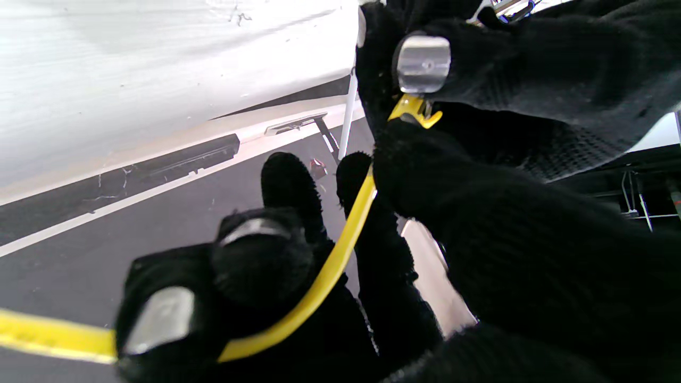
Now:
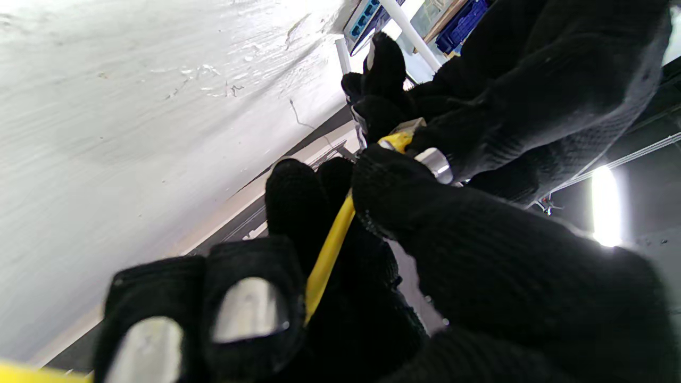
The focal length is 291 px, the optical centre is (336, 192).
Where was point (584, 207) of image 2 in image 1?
hidden
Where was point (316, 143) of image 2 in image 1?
[296, 105]
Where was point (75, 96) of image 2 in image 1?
out of view
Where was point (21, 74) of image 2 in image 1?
out of view
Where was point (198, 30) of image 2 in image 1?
out of view
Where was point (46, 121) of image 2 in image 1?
out of view
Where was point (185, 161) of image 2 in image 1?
[155, 73]
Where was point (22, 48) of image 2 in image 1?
out of view
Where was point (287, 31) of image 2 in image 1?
out of view
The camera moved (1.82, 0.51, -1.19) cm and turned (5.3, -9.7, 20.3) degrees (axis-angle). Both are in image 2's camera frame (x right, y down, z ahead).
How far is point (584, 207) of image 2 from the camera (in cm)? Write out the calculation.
Match in image 1: hidden, so can't triangulate
Depth ≈ 355.4 cm
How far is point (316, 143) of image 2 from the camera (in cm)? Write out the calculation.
Match in image 1: (296, 105)
Lens distortion: small
Without the rotation = (296, 105) rotated by (-5.3, 9.7, -20.3) degrees = (323, 144)
Shift in x = 323 - 316 = 7 px, too small to triangulate
Depth ≈ 82.4 cm
